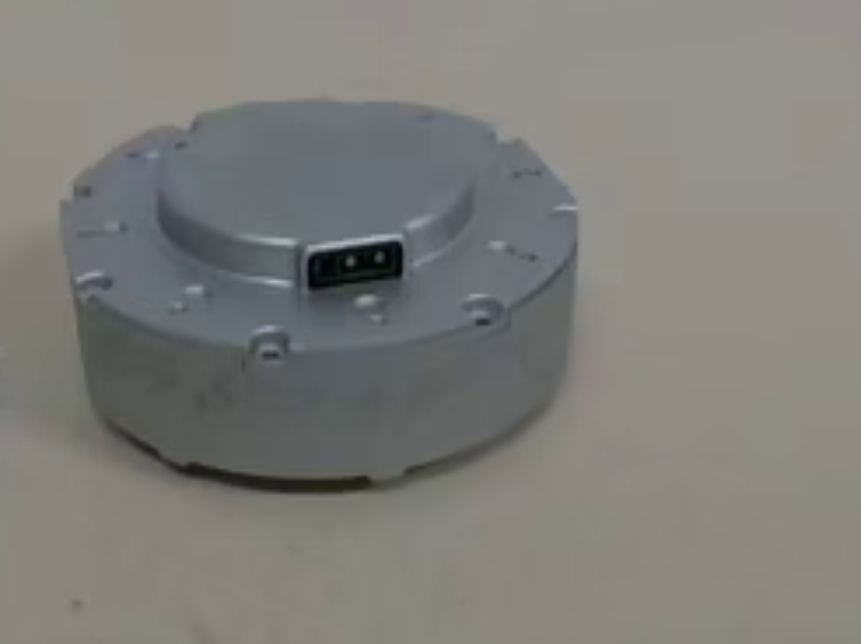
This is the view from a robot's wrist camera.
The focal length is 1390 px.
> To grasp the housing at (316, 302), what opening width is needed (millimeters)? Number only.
78
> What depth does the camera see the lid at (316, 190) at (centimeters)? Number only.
22.0
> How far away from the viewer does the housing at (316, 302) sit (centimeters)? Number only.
20.7
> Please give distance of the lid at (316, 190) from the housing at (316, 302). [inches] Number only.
0.9
